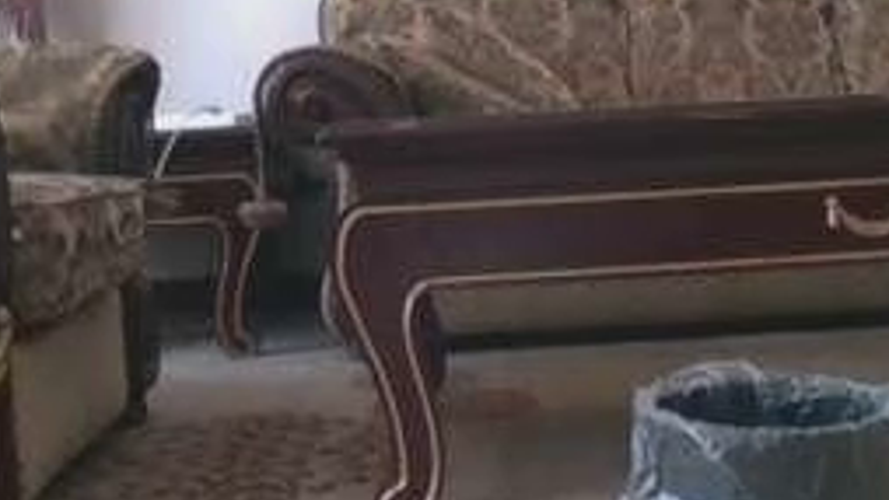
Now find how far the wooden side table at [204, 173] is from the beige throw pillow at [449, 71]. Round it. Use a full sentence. From the beige throw pillow at [449, 71] to the wooden side table at [204, 173] it is 22 in.
